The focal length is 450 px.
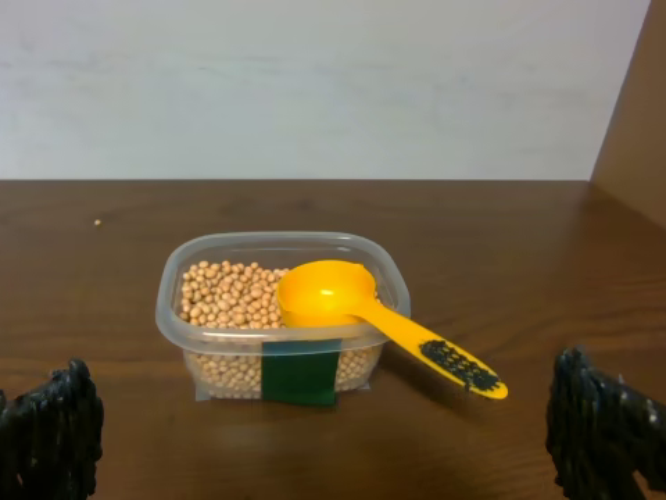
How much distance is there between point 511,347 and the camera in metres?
0.362

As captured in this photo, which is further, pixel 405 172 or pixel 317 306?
pixel 405 172

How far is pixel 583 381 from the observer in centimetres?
8.3

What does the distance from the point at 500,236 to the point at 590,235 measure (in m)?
0.116

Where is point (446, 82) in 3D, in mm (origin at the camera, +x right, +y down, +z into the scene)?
(147, -218, 591)

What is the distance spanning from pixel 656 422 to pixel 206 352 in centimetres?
21.6

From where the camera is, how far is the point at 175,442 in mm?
267

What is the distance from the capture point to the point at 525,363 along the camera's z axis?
348 mm

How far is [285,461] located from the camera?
26.3 centimetres

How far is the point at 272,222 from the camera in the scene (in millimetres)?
510

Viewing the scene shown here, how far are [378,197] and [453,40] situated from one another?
0.709 feet

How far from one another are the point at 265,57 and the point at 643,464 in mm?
549

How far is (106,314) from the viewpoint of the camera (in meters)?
0.358

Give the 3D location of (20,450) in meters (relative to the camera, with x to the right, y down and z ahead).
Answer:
(-0.052, 0.033, 0.072)

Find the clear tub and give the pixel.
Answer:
[371, 364]

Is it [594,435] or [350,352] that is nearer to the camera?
[594,435]

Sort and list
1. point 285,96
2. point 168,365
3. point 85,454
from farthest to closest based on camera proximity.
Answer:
point 285,96 > point 168,365 > point 85,454

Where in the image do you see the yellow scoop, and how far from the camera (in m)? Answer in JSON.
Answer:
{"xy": [329, 293], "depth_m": 0.290}

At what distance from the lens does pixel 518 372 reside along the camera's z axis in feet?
1.112
